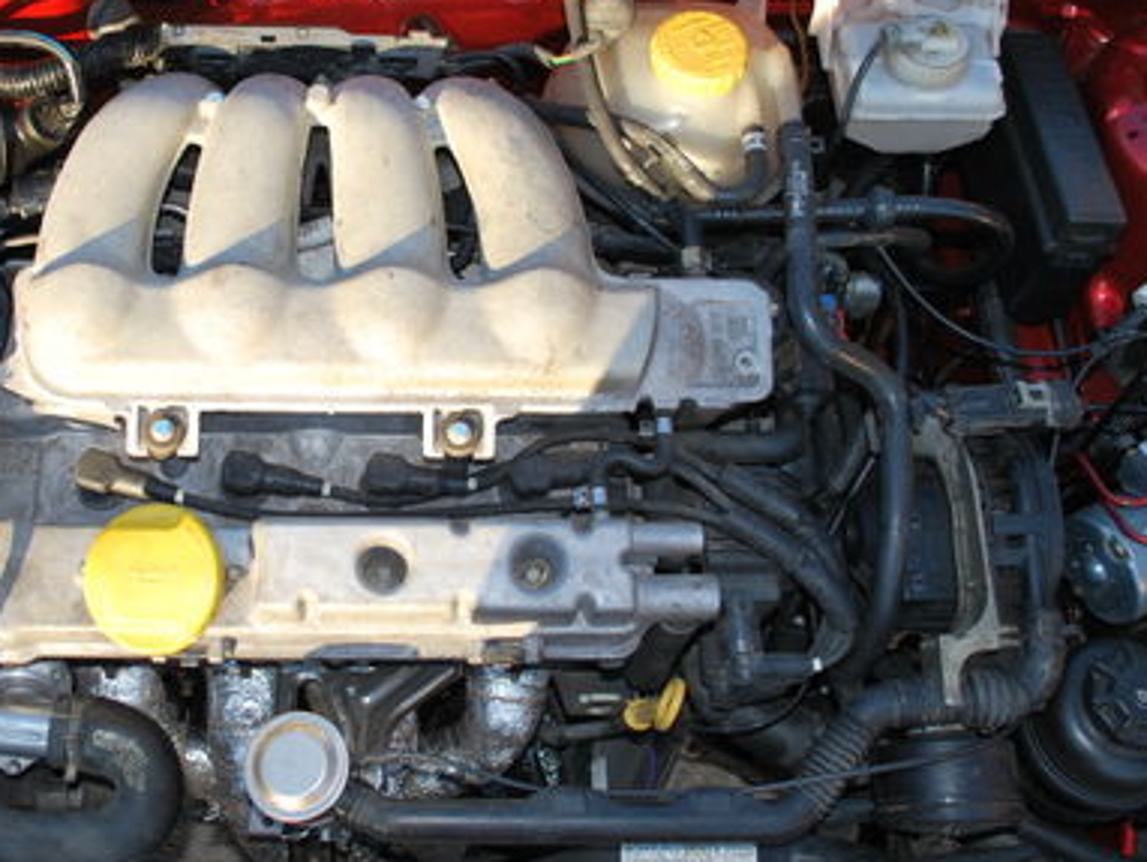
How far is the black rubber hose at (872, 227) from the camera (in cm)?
93.4
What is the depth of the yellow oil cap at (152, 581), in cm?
81.2
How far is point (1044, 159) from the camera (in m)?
1.018
